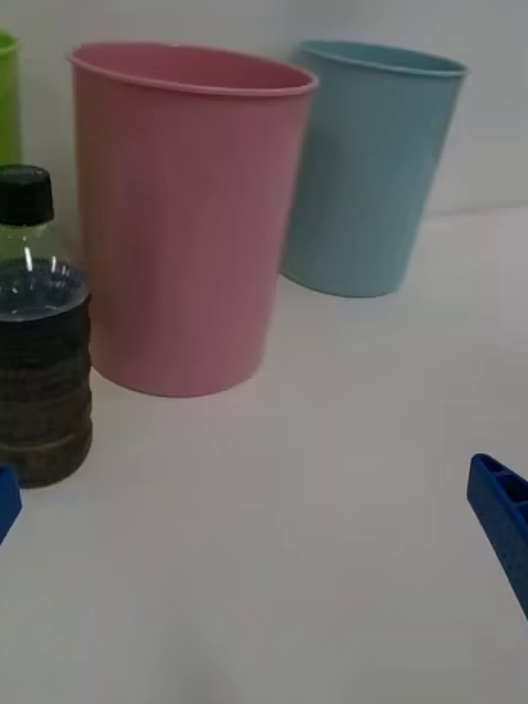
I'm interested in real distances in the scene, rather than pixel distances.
point (173, 503) to point (92, 124) straight line: 23.1 cm
lens-to-point (173, 503) distance: 35.9 cm
point (428, 561) distance from point (58, 698): 19.7 cm
closer to camera (point (191, 228) vs point (43, 655)): Point (43, 655)
further back: point (513, 658) or point (58, 698): Point (513, 658)
Euclidean distance point (43, 655) to point (191, 228): 23.9 cm
point (428, 561) distance from viewpoint: 34.1 cm
point (92, 124) distance from lens: 35.0 cm
